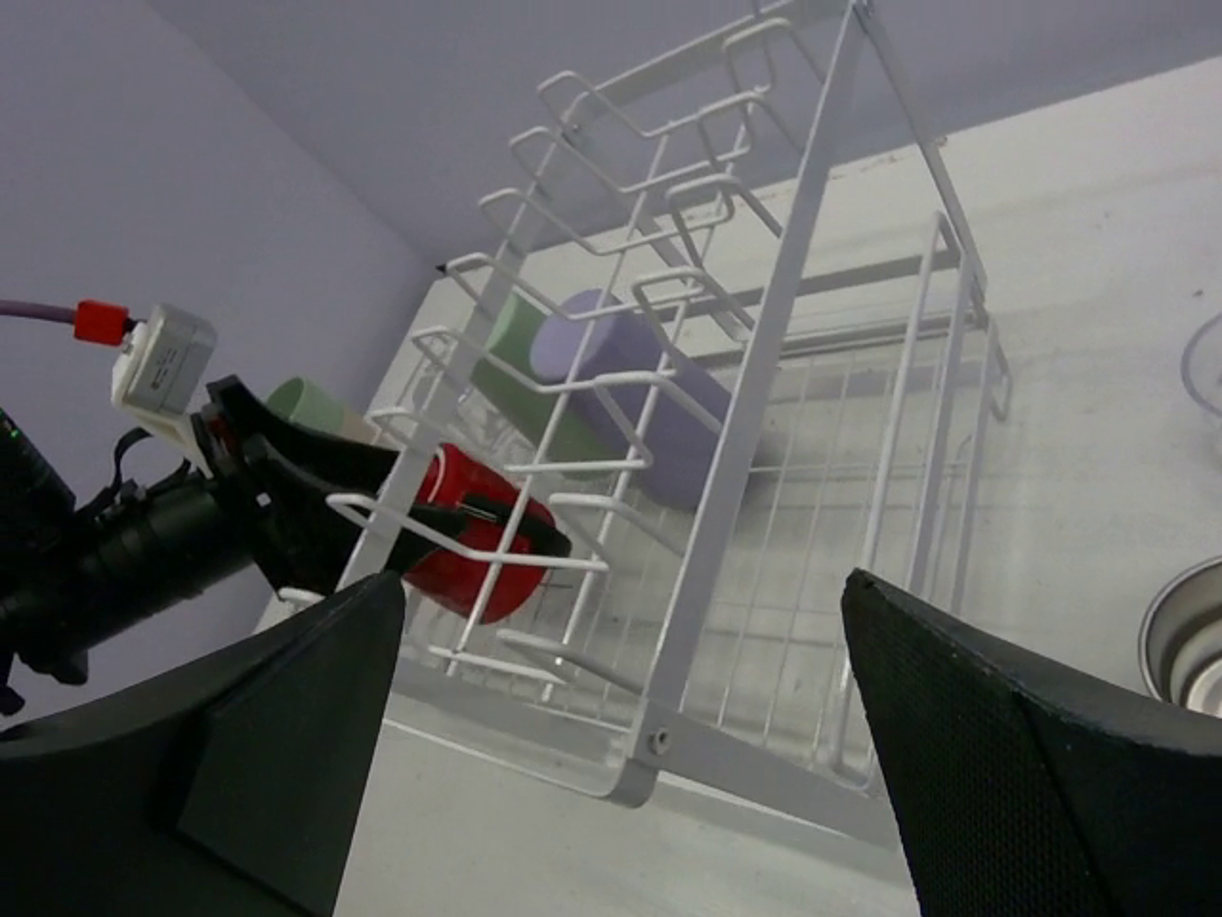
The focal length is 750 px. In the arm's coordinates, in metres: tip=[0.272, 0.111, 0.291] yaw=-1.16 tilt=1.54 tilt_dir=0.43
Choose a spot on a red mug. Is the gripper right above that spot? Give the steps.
Red mug: pixel (461, 486)
Spot straight below the gripper: (992, 822)
Error right in the image ≈ -0.193 m
Error up in the image ≈ 0.170 m
Image right, in the arm's axes = (cos(yaw), sin(yaw)) = (cos(-1.16), sin(-1.16)) = (0.399, -0.917)
Image up, in the arm's axes = (-sin(yaw), cos(yaw)) = (0.917, 0.399)
Move = error right * image right + error up * image up = -0.193 * (0.399, -0.917) + 0.170 * (0.917, 0.399) = (0.079, 0.245) m
Target = tip + move = (0.272, 0.111) + (0.079, 0.245) = (0.351, 0.356) m
Length of the move = sqrt(0.079^2 + 0.245^2) = 0.257 m
Lined up (within 0.02 m)? 0.257 >= 0.02, so no
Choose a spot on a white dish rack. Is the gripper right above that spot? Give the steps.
White dish rack: pixel (676, 650)
Spot straight below the gripper: (992, 822)
Error right in the image ≈ -0.013 m
Error up in the image ≈ -0.001 m
Image right, in the arm's axes = (cos(yaw), sin(yaw)) = (cos(-1.16), sin(-1.16)) = (0.399, -0.917)
Image up, in the arm's axes = (-sin(yaw), cos(yaw)) = (0.917, 0.399)
Move = error right * image right + error up * image up = -0.013 * (0.399, -0.917) + (-0.001) * (0.917, 0.399) = (-0.006, 0.012) m
Target = tip + move = (0.272, 0.111) + (-0.006, 0.012) = (0.266, 0.123) m
Length of the move = sqrt((-0.006)^2 + 0.012^2) = 0.013 m
Lined up (within 0.02 m)? 0.013 < 0.02, so yes
